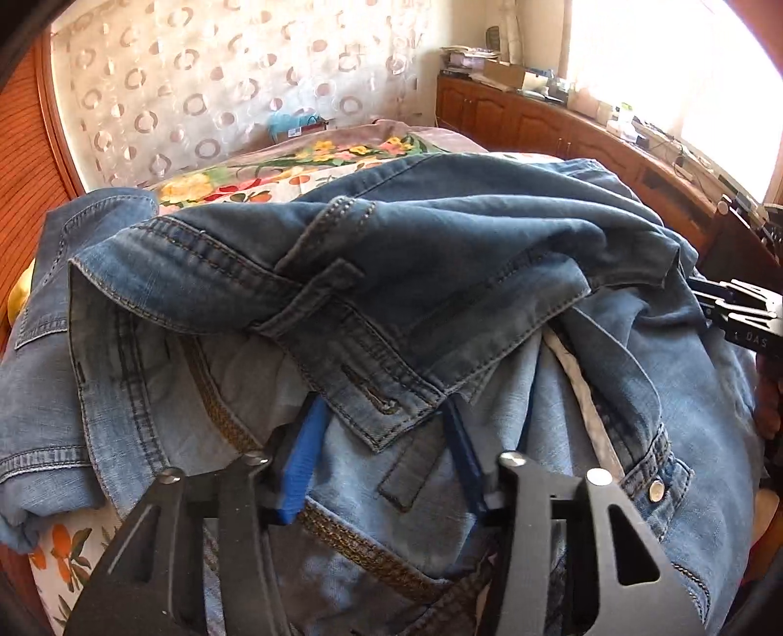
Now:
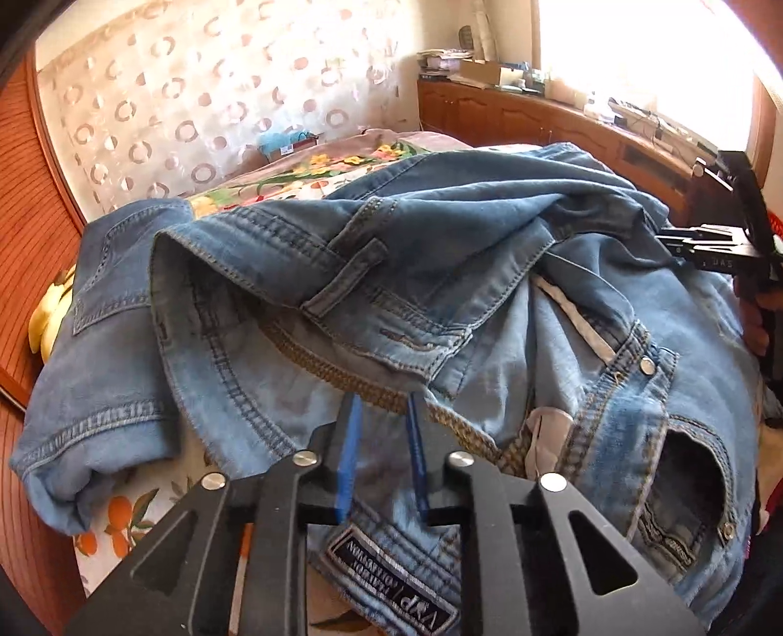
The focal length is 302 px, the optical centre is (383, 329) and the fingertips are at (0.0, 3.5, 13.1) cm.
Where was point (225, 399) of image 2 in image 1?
[142, 466]
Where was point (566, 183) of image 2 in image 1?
[593, 207]
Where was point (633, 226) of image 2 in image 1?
[667, 276]
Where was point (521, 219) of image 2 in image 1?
[537, 246]
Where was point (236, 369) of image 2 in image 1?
[157, 426]
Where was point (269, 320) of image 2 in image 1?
[200, 364]
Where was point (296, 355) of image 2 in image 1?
[220, 420]
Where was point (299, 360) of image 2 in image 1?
[223, 427]
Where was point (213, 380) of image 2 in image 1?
[131, 440]
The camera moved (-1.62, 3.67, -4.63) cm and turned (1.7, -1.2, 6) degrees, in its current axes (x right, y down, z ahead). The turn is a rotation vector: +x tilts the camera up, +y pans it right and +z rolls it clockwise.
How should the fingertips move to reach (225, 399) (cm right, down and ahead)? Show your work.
Match in image 1: (142, 466)
Lens distortion: too large to triangulate
Estimated depth ≈ 13.7 cm
Right of the camera ≈ -8.1 cm
Down from the camera ≈ 3.6 cm
From the fingertips = (right, down, depth) - fingertips = (-8.1, 3.6, 13.7) - (0.0, 3.5, 13.1) = (-8.1, 0.1, 0.6) cm
Between the fingers? no
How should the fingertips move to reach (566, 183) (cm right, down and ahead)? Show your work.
Match in image 1: (593, 207)
Lens distortion: too large to triangulate
Estimated depth ≈ 20.1 cm
Right of the camera ≈ 15.7 cm
Down from the camera ≈ -12.5 cm
From the fingertips = (right, down, depth) - fingertips = (15.7, -12.5, 20.1) - (0.0, 3.5, 13.1) = (15.7, -16.0, 7.0) cm
Between the fingers? no
